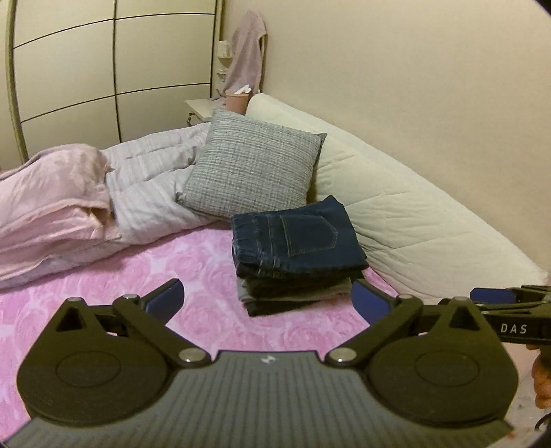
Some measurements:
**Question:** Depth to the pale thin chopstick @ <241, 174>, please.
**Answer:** no pale thin chopstick in view

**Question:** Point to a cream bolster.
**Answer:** <413, 214>

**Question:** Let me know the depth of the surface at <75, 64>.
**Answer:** approximately 124.5 centimetres

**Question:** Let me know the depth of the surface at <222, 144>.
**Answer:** approximately 79.3 centimetres

